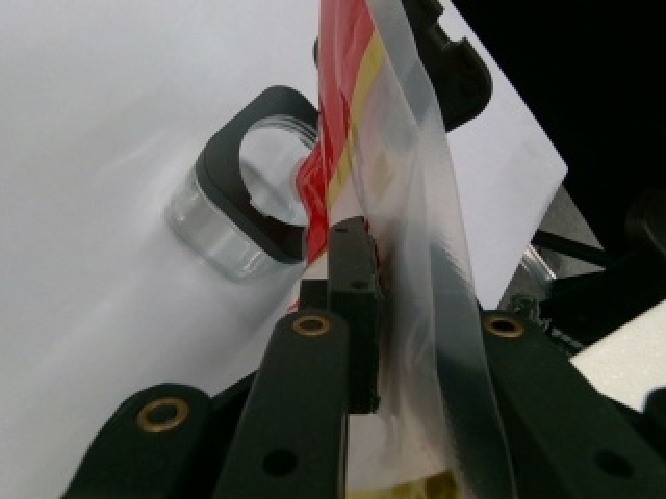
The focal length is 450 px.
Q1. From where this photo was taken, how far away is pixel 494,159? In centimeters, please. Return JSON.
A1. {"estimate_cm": 44.0}

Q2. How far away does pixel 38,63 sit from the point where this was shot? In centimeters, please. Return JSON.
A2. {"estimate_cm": 24.4}

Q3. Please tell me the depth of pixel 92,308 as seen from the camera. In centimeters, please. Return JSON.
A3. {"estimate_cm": 23.2}

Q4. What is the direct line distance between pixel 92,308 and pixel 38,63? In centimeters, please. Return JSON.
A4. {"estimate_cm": 13.8}

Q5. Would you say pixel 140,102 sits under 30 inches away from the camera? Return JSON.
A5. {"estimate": true}

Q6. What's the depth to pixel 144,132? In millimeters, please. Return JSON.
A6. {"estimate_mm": 267}

